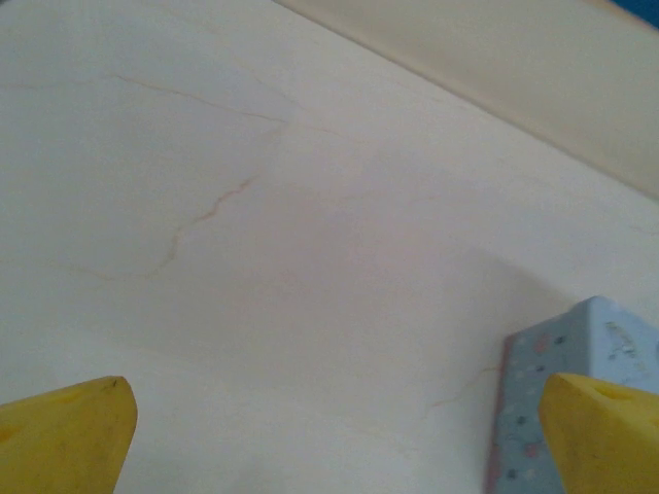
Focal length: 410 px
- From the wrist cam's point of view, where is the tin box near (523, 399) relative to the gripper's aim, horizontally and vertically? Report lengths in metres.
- 0.117 metres to the right and 0.121 metres down
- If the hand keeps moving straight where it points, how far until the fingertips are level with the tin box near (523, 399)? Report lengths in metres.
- approximately 0.115 metres
